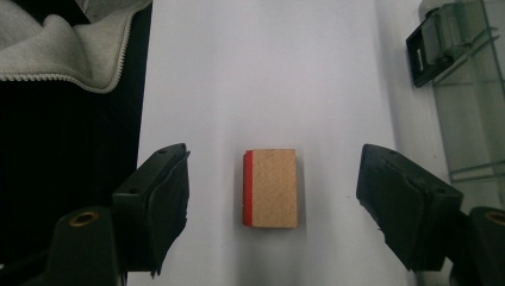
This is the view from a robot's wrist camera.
the wooden block breadth (centimeters)	2.4
the wooden block max extent (centimeters)	3.5
